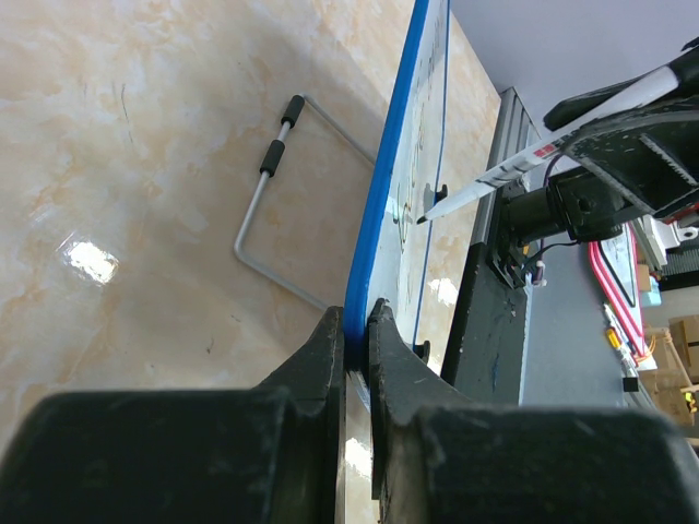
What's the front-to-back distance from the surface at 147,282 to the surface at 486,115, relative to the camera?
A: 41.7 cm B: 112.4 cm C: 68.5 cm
A: 41.7 cm
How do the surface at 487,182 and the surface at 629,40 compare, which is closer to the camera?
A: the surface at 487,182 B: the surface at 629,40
A: the surface at 487,182
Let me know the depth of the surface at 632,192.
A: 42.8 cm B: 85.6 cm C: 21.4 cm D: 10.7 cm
C: 21.4 cm
